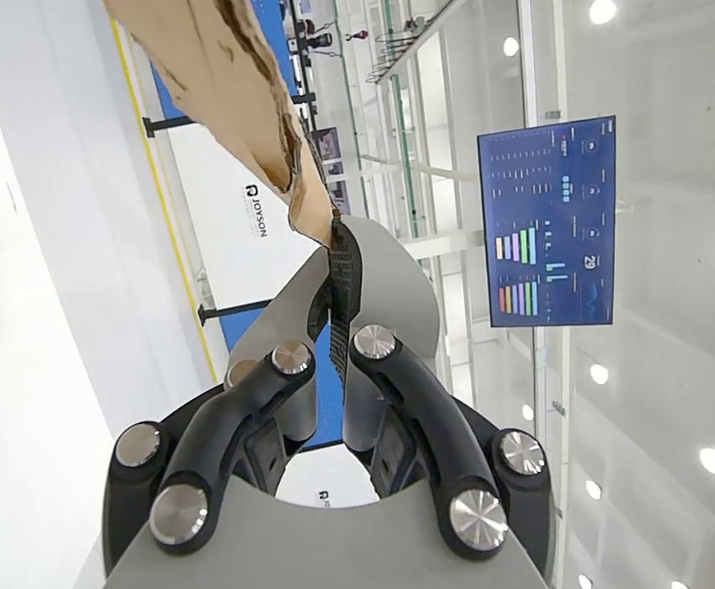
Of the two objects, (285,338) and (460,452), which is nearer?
(460,452)

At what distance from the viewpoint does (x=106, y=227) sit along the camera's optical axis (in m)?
1.878

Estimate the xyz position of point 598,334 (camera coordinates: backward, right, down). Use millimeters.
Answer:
(-4646, 2686, 467)

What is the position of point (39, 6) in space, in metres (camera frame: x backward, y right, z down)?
(-1.518, -1.417, -1.258)

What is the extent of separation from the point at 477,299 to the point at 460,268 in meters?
0.539

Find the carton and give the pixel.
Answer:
(168,3)

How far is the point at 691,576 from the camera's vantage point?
4481mm

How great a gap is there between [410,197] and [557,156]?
2697mm

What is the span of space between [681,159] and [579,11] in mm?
1696

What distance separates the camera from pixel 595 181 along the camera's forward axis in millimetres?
2841

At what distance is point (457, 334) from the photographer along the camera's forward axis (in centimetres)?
604.7

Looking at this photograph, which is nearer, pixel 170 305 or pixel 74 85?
pixel 74 85

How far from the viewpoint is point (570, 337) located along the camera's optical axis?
16.246 ft

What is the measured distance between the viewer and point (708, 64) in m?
2.747

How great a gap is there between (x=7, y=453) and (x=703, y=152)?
4.247 m

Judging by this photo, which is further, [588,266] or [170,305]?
[588,266]

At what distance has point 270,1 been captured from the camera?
7.658 feet

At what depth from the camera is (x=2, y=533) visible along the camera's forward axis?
32.9 centimetres
